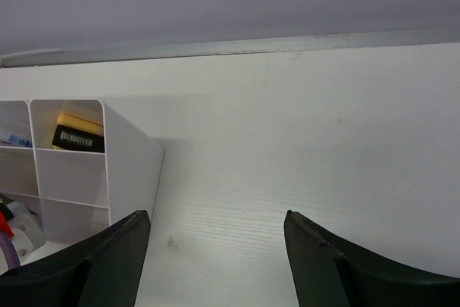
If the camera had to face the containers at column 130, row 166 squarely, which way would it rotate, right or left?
Left.
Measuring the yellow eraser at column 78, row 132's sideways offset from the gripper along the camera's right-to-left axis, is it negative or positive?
Positive.
